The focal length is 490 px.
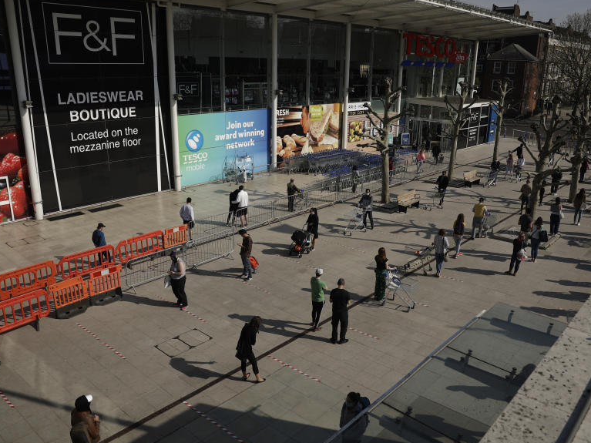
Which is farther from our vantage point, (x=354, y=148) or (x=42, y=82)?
(x=354, y=148)

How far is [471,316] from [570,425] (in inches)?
345

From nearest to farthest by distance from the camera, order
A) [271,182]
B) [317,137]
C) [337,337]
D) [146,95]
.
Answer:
[337,337], [146,95], [271,182], [317,137]

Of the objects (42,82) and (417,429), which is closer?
(417,429)

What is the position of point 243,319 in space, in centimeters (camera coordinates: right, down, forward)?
(-129, 242, 1226)

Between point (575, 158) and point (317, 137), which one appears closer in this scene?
point (575, 158)

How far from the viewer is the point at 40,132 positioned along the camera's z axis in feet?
63.7

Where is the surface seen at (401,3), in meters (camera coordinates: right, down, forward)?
(5.91, -12.10, 27.44)

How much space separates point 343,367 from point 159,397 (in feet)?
12.0

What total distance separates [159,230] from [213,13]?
1321cm

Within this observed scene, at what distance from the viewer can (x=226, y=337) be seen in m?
11.4

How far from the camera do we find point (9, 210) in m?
19.3

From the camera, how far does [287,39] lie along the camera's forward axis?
2884cm

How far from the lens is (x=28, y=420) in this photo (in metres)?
8.63

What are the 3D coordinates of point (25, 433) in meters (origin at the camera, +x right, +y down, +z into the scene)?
(-4.49, 3.52, 8.31)

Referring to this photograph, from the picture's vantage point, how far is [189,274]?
49.1ft

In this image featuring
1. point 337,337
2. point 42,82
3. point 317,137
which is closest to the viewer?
point 337,337

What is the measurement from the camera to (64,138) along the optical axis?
795 inches

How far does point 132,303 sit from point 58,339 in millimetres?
2167

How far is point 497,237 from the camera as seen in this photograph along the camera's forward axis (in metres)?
18.7

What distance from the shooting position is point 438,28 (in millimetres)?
37709

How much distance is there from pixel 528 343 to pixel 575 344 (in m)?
1.86

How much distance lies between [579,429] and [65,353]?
994 cm
